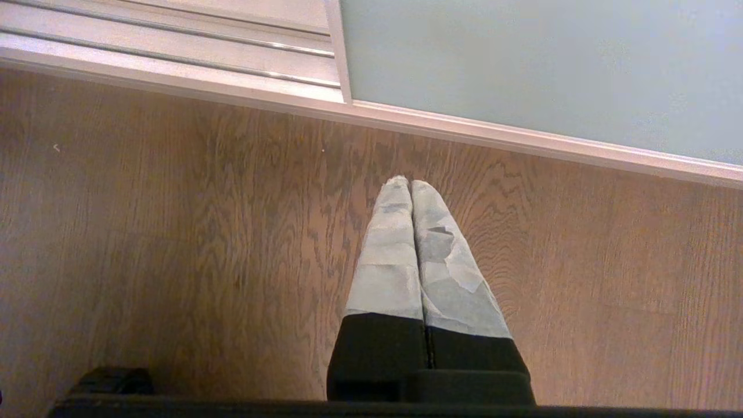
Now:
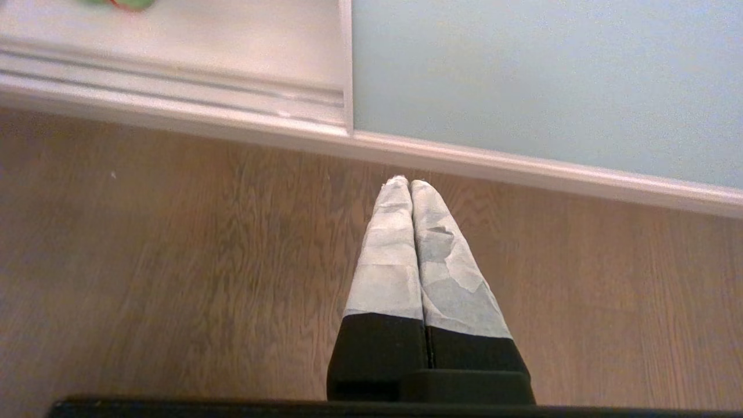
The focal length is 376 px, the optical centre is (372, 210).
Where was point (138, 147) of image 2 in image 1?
[81, 109]
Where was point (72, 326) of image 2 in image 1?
[46, 326]
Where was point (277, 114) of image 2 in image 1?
[254, 72]
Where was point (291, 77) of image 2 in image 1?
[266, 14]
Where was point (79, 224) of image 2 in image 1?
[29, 211]
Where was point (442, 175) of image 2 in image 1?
[466, 147]
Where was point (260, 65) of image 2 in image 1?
out of view
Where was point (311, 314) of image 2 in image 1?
[307, 315]
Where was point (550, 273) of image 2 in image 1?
[582, 269]
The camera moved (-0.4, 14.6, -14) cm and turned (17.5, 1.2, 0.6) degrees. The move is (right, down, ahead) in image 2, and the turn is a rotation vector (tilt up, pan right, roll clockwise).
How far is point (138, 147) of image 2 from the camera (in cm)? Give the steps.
Same point in image 1: (81, 109)
Lens distortion: small
Without the rotation = (81, 109) rotated by (-17.5, -1.2, -0.6) degrees = (78, 229)
Parallax in y = 229 - 147 = 82 px
Pixels from centre = 229 - 210 = 19 px
Depth = (focal length · move down - pixels from centre · move ahead) / parallax = (376 · 14.6 - 19 · (-14)) / 82 = (5489.6 - (-266)) / 82 = 5755.6 / 82 = 70.2 cm
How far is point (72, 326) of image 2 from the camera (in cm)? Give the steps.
Same point in image 1: (46, 326)
Lens distortion: small
Without the rotation = (46, 326) rotated by (-17.5, -1.2, -0.6) degrees = (-22, 479)
Parallax in y = 479 - 326 = 153 px
Pixels from centre = 479 - 210 = 269 px
Depth = (focal length · move down - pixels from centre · move ahead) / parallax = (376 · 14.6 - 269 · (-14)) / 153 = (5489.6 - (-3766)) / 153 = 9255.6 / 153 = 60.5 cm
